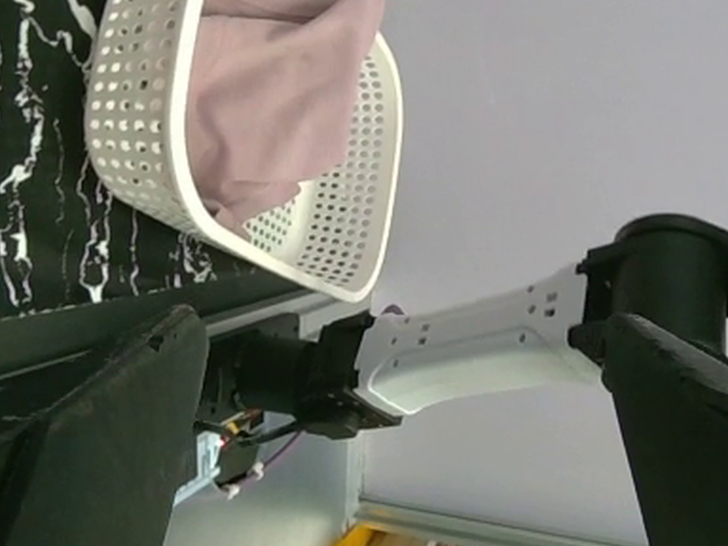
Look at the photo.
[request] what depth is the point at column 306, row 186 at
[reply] ~71.4 centimeters
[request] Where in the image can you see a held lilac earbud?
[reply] No held lilac earbud visible
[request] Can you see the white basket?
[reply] Yes
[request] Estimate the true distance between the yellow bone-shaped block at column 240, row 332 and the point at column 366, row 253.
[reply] Not found
